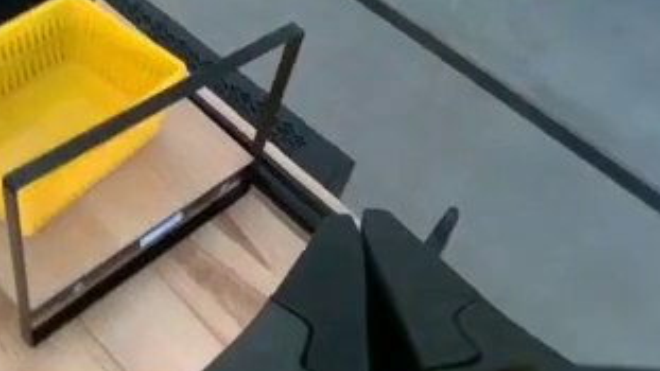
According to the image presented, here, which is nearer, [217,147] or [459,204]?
[217,147]

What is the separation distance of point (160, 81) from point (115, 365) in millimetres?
192

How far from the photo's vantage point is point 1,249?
1.407 ft

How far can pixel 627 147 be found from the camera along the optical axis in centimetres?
213.5

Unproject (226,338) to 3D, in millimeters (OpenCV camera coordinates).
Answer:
(-73, 105, 479)

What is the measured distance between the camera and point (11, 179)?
30.4 centimetres

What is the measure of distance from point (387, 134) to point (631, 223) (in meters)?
0.707

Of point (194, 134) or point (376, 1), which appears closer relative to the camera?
point (194, 134)

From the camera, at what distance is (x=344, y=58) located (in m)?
2.046

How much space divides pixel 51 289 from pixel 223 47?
158.0 centimetres

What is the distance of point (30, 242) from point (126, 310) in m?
0.081

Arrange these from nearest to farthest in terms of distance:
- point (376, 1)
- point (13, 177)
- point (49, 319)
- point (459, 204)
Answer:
point (13, 177)
point (49, 319)
point (459, 204)
point (376, 1)

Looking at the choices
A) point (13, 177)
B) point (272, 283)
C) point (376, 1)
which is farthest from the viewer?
point (376, 1)

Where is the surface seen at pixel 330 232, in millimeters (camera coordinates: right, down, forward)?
(0, 6, 96)

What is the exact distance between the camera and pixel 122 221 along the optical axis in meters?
0.462

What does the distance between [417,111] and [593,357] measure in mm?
781

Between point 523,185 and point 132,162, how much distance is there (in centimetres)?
157.1

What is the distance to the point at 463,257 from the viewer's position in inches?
66.84

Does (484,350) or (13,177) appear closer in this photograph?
(484,350)

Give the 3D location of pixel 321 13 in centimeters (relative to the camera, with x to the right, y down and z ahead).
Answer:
(-3.0, -55.1, 215.1)

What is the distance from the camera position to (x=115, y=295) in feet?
1.558

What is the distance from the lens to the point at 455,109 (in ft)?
6.675

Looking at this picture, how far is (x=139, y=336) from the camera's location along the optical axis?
1.522ft
